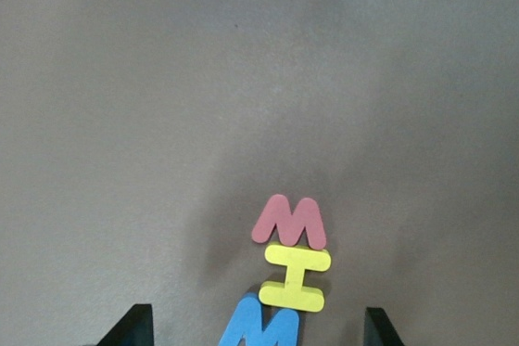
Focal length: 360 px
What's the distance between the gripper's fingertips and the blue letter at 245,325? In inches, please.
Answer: 0.5
